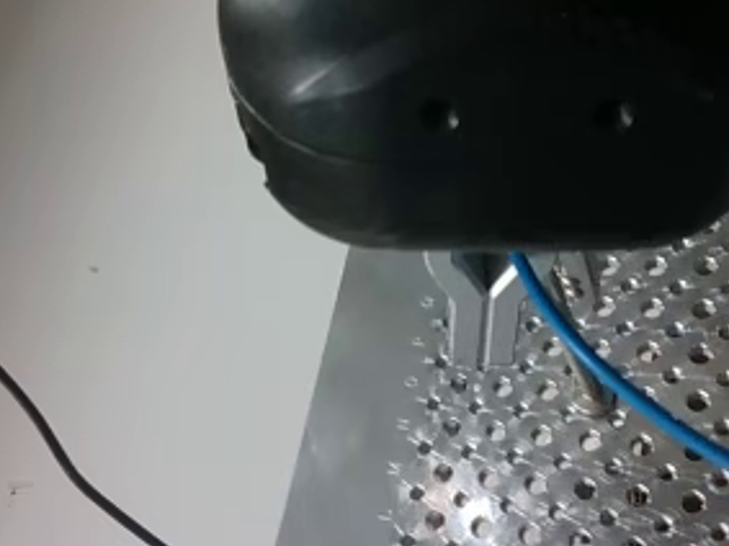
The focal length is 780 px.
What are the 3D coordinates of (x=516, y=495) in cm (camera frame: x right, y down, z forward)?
(6.1, 8.9, 30.7)

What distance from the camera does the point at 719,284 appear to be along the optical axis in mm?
314

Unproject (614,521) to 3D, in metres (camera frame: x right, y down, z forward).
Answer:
(0.095, 0.094, 0.288)

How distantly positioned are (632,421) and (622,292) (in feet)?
0.192

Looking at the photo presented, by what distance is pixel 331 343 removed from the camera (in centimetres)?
37.7

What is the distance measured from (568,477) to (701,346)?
0.248ft

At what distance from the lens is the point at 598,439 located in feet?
1.009

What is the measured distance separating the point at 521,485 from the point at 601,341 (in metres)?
0.070

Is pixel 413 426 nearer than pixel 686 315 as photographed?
No

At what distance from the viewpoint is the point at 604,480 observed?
295mm

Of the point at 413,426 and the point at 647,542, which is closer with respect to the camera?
the point at 647,542

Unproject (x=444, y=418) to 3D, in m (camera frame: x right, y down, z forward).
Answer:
(0.034, 0.063, 0.334)

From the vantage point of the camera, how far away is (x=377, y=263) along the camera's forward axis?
390 mm

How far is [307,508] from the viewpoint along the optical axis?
341 millimetres

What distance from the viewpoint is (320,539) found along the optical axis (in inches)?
13.06

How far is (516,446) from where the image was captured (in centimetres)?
31.6

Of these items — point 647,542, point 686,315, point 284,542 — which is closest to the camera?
point 647,542

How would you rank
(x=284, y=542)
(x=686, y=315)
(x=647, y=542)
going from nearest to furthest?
1. (x=647, y=542)
2. (x=686, y=315)
3. (x=284, y=542)

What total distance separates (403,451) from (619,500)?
0.093 m

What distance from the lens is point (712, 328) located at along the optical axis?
306 millimetres

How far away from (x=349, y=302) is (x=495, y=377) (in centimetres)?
8.8

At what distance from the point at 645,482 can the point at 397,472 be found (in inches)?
4.02
